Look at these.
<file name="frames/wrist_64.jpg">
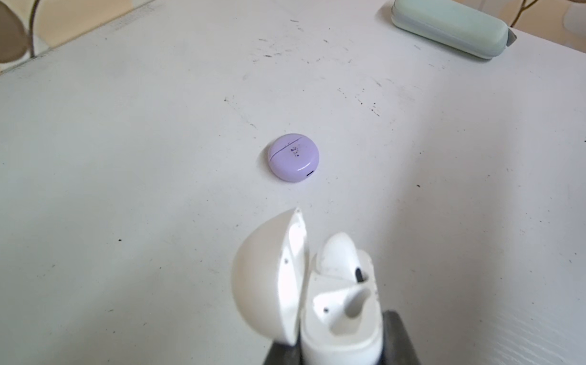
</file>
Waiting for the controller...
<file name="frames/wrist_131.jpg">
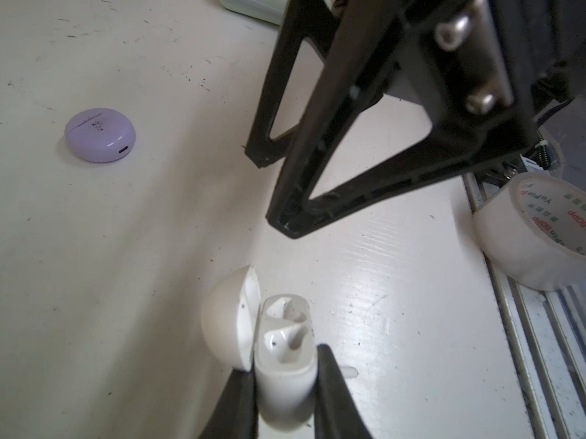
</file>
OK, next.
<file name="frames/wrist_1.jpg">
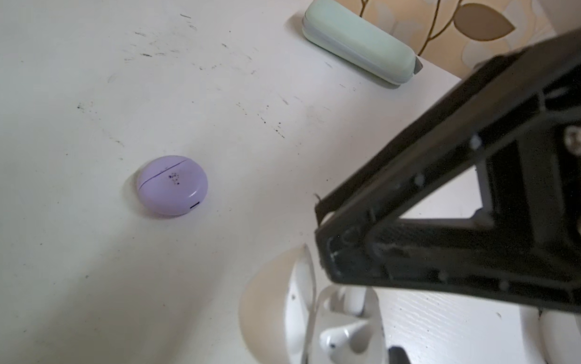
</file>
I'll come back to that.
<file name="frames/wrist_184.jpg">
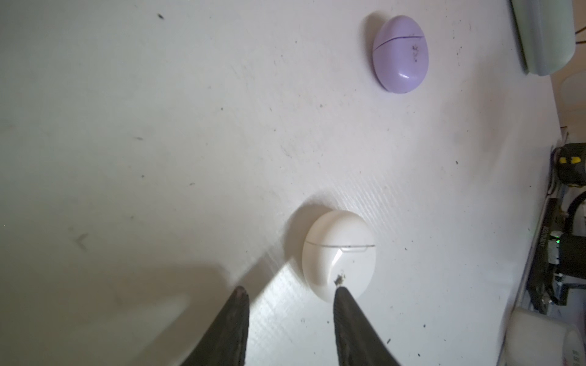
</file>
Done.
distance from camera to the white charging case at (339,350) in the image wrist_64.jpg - 0.07 m.
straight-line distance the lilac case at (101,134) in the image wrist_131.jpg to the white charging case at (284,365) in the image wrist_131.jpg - 0.22 m.
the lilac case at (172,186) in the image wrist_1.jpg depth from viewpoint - 0.27 m.
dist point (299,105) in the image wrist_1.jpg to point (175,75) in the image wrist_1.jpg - 0.14 m.
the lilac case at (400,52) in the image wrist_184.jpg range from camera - 0.14 m.
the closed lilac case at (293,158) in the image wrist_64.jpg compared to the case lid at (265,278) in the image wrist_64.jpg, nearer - The case lid.
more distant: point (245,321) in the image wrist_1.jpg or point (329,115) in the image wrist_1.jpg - Point (329,115) in the image wrist_1.jpg.
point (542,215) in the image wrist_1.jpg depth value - 0.07 m.
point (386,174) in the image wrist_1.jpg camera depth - 0.08 m.
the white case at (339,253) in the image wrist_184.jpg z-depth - 0.11 m.
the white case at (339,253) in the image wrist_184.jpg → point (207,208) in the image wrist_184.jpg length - 0.07 m.
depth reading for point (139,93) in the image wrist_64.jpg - 0.39 m.
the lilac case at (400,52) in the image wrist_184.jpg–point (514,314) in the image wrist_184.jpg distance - 0.37 m.
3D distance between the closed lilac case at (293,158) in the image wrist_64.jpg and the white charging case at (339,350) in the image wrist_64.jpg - 0.24 m.
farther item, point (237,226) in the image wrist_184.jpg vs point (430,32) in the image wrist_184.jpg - Point (430,32) in the image wrist_184.jpg.
